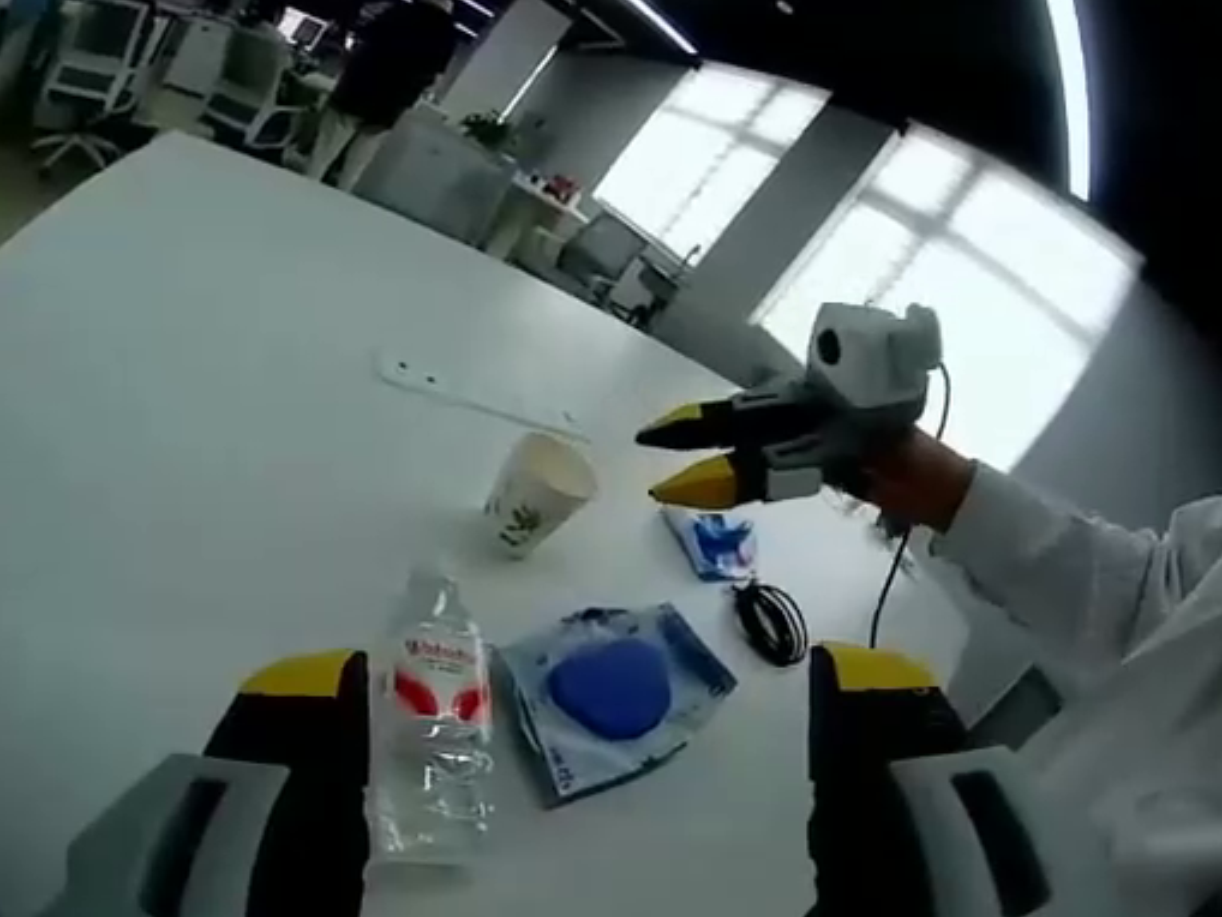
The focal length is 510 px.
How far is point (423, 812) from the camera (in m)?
0.16
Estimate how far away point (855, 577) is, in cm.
90.6
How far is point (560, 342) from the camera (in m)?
0.88
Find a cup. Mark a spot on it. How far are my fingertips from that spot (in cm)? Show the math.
Where the fingertips would meet: pixel (579, 626), depth ~ 12.4 cm
Cup: pixel (543, 486), depth ~ 34.7 cm
Forward = object depth - fingertip depth = 34.7 - 12.4 = 22.3 cm
Right of the fingertips ~ -2.9 cm
Down from the fingertips ~ -1.3 cm
Distance = sqrt(forward**2 + right**2 + down**2) = sqrt(22.3**2 + (-2.9)**2 + (-1.3)**2) = 22.5 cm
